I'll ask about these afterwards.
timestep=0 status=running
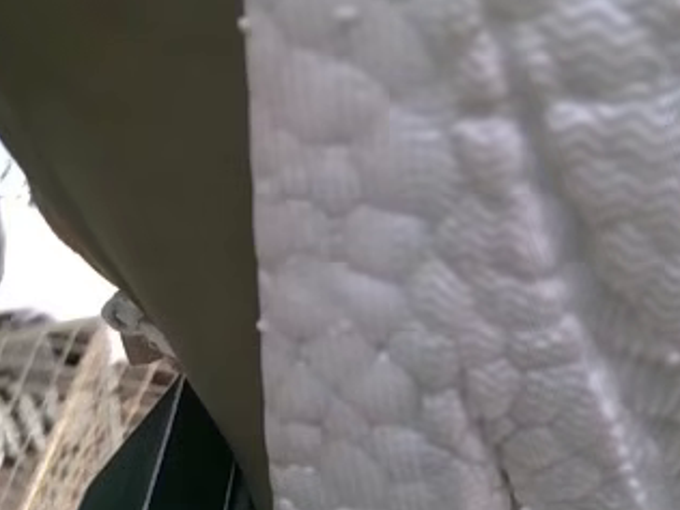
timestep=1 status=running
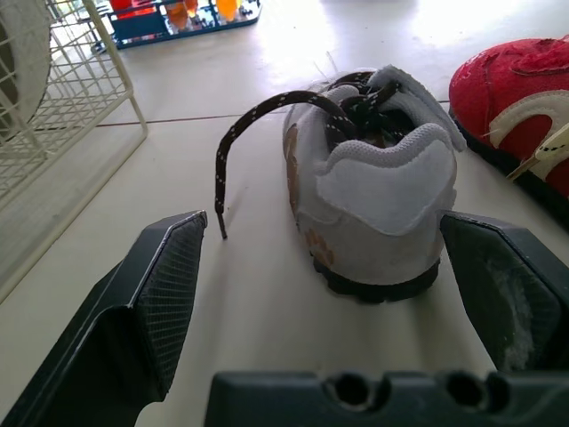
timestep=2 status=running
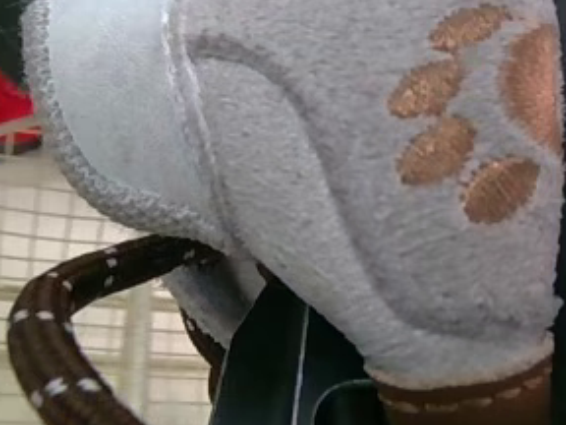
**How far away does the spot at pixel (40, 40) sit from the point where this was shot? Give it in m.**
0.088 meters

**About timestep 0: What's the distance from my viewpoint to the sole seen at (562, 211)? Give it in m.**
0.061 meters

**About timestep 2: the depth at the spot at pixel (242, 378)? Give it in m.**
0.067 meters

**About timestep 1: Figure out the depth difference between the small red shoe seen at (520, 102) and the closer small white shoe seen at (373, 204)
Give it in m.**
0.056 meters

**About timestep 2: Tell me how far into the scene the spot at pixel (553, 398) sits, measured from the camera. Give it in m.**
0.063 meters

